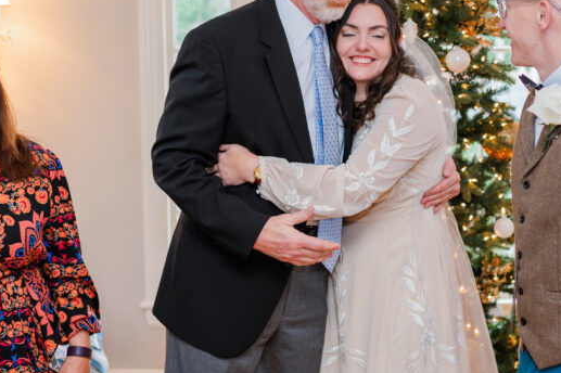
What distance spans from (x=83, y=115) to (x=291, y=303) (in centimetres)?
313

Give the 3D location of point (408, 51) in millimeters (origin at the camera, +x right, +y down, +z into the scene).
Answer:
(380, -402, 2550)

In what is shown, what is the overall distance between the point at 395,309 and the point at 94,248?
10.6 feet

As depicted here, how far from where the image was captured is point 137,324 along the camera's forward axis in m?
5.22

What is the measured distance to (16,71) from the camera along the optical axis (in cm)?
514

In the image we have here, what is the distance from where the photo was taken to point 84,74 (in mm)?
5125

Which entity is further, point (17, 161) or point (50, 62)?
point (50, 62)

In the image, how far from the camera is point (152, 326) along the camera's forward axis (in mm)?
5175

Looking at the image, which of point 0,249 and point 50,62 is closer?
point 0,249

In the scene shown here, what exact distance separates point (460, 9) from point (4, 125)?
224 cm

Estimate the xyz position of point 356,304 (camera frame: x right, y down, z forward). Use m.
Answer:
(0.21, 0.32, 2.33)

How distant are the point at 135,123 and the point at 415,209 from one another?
303cm

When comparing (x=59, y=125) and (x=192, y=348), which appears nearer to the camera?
(x=192, y=348)

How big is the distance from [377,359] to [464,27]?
2.12 m

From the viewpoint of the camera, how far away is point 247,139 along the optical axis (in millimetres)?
2283

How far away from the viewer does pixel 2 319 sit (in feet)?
7.50

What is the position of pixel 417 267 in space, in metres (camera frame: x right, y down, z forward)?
(0.37, 0.22, 2.33)

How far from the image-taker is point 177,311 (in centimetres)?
233

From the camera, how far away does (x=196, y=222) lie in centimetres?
222

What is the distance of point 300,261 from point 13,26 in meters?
3.49

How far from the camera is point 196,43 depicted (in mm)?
2247
